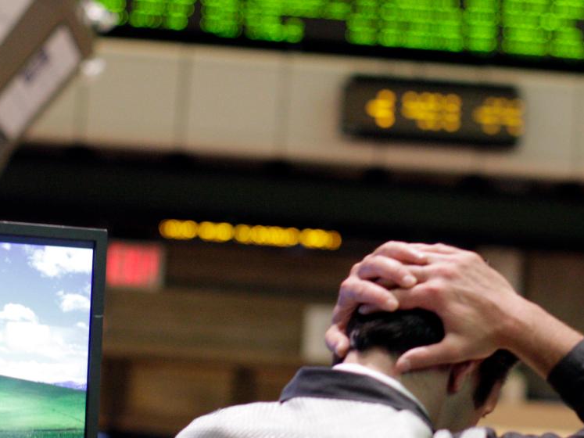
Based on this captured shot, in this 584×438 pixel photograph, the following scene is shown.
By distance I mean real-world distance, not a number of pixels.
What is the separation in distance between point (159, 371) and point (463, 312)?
5838 millimetres

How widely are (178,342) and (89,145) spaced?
3.85ft

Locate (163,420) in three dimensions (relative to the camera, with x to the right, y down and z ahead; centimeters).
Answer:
(-71, 111, 711)

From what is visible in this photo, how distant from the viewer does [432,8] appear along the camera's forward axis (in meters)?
6.34

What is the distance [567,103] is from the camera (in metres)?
6.49

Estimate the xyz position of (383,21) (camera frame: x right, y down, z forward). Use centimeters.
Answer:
(45, -97, 634)

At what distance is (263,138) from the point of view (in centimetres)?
646

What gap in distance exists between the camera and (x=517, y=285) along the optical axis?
704cm

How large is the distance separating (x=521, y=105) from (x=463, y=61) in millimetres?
364

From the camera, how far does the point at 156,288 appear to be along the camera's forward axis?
274 inches

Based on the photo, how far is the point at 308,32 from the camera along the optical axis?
630cm

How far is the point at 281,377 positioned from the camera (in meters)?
7.17

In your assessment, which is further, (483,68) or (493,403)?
(483,68)

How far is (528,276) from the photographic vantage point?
7.07 m

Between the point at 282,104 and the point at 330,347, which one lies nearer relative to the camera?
the point at 330,347

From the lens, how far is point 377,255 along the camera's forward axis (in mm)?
1501

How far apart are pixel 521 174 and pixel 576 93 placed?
1.62 ft

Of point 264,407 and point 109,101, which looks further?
point 109,101

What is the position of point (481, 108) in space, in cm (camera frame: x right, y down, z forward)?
(94, -55, 637)

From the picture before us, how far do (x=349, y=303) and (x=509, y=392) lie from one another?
543cm

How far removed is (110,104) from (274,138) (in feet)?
2.73
